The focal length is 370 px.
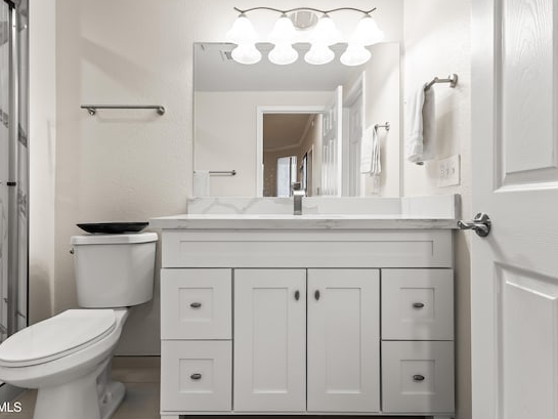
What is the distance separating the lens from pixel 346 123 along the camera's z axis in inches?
80.3

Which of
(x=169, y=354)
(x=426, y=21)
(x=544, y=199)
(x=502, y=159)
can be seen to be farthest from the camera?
(x=426, y=21)

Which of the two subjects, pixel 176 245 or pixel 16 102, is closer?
pixel 176 245

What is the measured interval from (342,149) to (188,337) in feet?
4.12

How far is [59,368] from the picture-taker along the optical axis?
1250 mm

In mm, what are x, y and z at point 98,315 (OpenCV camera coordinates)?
(-788, 461, 1599)

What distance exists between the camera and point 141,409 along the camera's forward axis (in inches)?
66.9

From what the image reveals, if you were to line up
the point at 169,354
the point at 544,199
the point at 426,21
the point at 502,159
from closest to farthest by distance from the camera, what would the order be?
1. the point at 544,199
2. the point at 502,159
3. the point at 169,354
4. the point at 426,21

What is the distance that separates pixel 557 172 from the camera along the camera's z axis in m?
0.70

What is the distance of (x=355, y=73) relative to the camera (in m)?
2.03

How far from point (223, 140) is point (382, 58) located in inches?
39.2

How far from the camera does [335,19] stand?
2.05m

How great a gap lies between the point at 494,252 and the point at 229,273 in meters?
0.91

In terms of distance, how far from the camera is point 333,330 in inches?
56.8

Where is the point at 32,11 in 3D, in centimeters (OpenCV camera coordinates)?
(-128, -103, 189)

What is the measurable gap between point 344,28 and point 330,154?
0.71 meters

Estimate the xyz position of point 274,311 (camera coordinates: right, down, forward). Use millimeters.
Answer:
(-16, 404, 1448)

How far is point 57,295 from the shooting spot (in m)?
2.05

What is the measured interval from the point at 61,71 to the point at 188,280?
148cm

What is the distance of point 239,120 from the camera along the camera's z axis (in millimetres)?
2032

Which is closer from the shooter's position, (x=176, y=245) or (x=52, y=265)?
(x=176, y=245)

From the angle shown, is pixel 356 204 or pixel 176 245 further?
pixel 356 204

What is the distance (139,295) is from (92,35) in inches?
57.4
